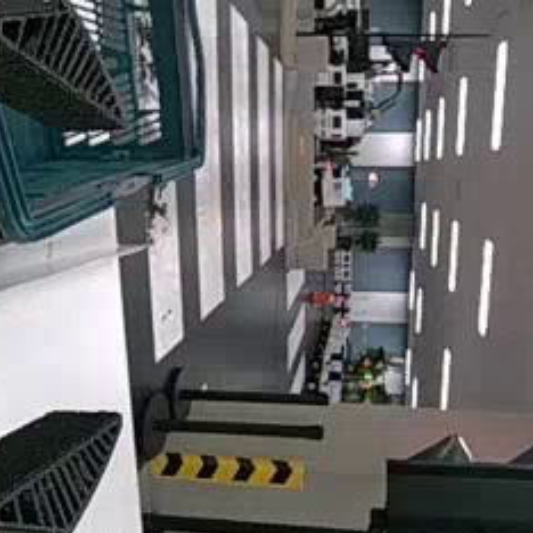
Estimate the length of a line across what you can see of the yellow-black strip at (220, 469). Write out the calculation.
True size: about 77.3 cm
Endpoints: (153, 465), (303, 476)
Apparent size = sqrt((303 - 153)^2 + (476 - 465)^2) = 150 px
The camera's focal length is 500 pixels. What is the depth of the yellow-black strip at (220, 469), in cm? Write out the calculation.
Distance from the camera = focal length * true size / apparent size = 500 * 77.3 / 150 = 257.7 cm
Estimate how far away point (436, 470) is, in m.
1.692
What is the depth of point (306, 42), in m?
6.181
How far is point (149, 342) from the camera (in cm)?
249.3
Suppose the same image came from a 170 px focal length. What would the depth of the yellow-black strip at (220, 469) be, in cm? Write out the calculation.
Distance from the camera = focal length * true size / apparent size = 170 * 77.3 / 150 = 87.6 cm
